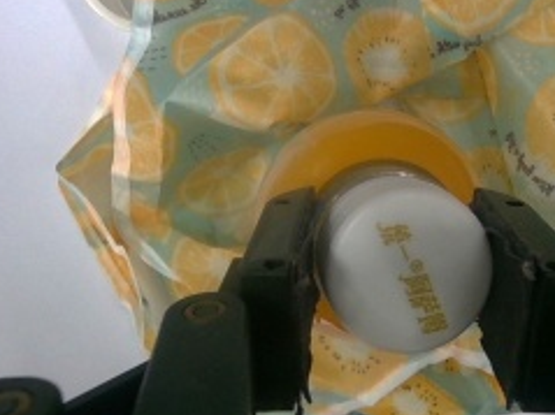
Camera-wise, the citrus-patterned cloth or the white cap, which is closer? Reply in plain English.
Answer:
The white cap is closest.
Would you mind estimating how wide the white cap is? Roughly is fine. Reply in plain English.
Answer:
3 cm wide.
